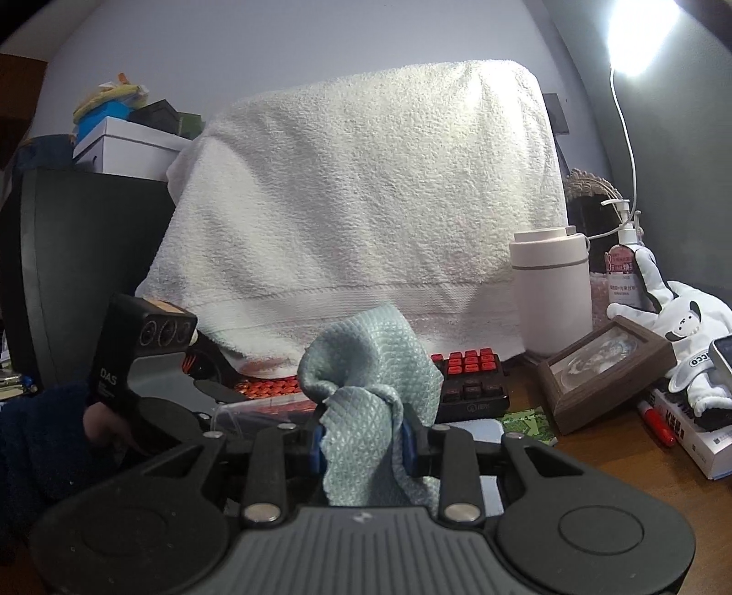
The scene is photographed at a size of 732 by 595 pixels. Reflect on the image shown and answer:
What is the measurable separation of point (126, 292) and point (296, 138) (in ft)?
1.148

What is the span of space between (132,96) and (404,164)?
55.6 cm

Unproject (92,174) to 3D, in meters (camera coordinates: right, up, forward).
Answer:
(-0.421, 0.248, 0.362)

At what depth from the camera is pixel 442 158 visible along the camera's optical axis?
1.300 ft

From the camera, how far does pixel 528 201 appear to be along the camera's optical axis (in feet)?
1.280

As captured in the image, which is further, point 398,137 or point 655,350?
point 398,137

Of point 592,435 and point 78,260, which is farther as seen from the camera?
point 78,260

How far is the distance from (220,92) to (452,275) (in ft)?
2.256

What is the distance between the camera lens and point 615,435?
0.203 meters

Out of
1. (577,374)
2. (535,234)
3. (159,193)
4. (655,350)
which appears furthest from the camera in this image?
(159,193)

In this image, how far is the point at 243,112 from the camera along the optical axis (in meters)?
0.410

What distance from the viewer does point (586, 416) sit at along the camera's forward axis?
221 millimetres

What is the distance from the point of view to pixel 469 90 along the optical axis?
36.8cm

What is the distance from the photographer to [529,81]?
0.351 metres

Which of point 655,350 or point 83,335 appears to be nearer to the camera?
point 655,350

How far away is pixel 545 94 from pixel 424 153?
346mm

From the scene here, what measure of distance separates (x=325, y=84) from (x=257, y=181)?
174 millimetres

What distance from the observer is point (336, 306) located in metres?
0.447

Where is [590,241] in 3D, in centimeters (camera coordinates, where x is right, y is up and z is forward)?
(31.8, 12.9, 38.5)

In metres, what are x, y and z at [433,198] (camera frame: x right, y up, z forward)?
(0.091, 0.174, 0.410)

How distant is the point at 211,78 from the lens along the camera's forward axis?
59.4cm

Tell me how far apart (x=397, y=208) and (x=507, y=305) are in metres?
0.190

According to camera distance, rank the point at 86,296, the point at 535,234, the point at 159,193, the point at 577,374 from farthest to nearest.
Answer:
the point at 159,193 > the point at 86,296 > the point at 535,234 > the point at 577,374
